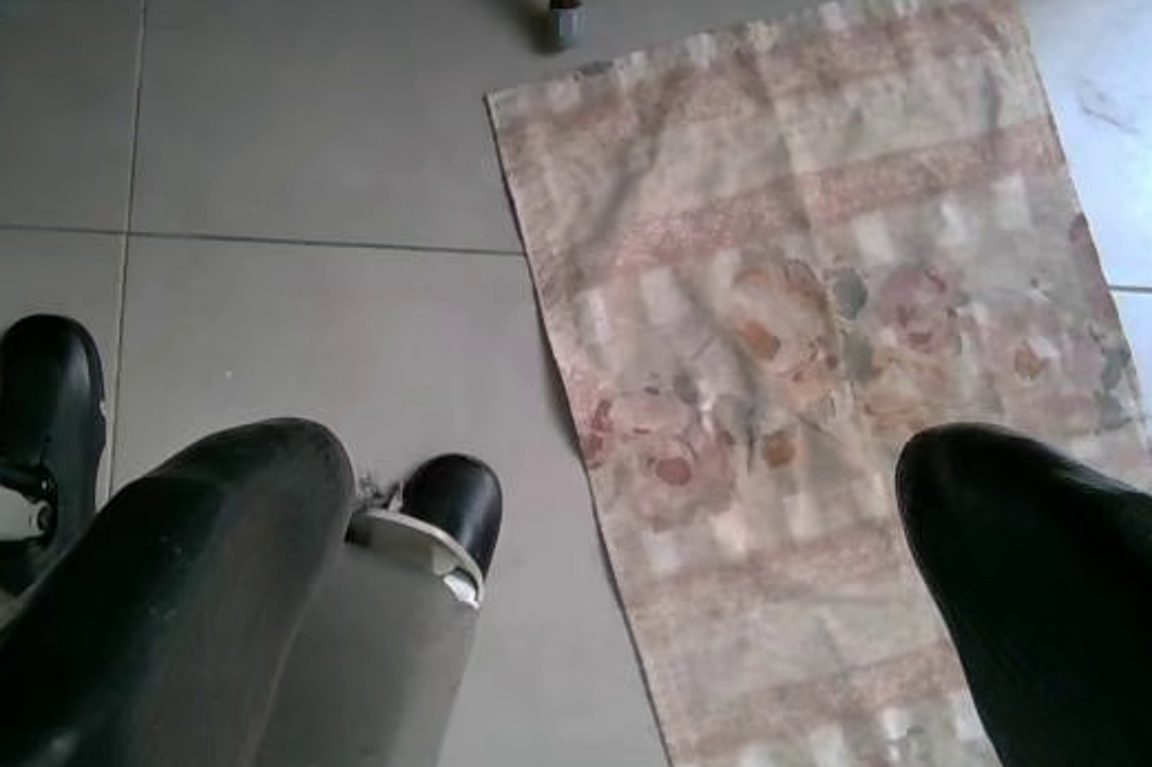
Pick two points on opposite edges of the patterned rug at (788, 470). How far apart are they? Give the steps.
True size ≈ 39.4 cm
Edge pixels: (601, 523), (1132, 376)
Size in pixels = √((1132 − 601)² + (523 − 376)²) = 551 px
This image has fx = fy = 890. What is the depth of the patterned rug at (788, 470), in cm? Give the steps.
Distance = focal length × true size / size in pixels = 890 × 39.4 / 551 = 63.6 cm
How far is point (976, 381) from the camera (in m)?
0.63
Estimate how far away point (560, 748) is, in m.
0.62
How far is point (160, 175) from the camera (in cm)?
63.8
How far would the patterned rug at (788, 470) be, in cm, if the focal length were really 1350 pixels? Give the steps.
Distance = focal length × true size / size in pixels = 1350 × 39.4 / 551 = 96.5 cm
